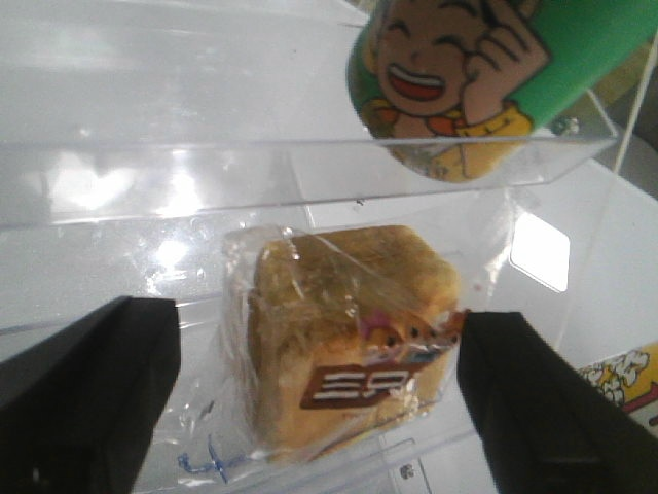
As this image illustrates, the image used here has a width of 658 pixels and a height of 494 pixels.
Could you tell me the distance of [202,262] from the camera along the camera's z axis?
0.33 metres

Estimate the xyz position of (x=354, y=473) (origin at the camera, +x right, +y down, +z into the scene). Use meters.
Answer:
(0.015, 0.153, 0.311)

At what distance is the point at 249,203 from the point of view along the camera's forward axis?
0.469ft

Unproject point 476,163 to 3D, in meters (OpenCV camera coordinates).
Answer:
(0.047, -0.020, 0.163)

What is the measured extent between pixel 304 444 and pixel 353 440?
2.4 centimetres

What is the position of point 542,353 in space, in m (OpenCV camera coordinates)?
(0.039, 0.024, 0.093)

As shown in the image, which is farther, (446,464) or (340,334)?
(446,464)

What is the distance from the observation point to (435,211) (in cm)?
45.1

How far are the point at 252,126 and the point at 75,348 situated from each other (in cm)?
33.4

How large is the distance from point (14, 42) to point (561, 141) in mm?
358

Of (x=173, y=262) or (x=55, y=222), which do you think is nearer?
(x=55, y=222)

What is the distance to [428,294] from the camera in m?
0.16

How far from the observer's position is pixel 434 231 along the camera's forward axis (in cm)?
44.0

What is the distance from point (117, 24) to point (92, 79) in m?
0.06

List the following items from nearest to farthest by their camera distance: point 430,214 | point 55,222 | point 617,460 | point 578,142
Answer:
point 617,460 → point 55,222 → point 578,142 → point 430,214

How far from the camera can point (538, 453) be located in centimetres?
7.0

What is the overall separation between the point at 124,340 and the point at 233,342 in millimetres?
83

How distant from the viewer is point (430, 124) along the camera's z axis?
0.500 ft

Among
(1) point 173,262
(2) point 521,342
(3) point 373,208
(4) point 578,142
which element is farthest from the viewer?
(3) point 373,208

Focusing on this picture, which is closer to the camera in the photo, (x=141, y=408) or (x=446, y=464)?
(x=141, y=408)

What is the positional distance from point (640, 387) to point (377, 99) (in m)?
0.28

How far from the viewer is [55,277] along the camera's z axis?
0.947 feet

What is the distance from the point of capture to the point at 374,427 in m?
0.18
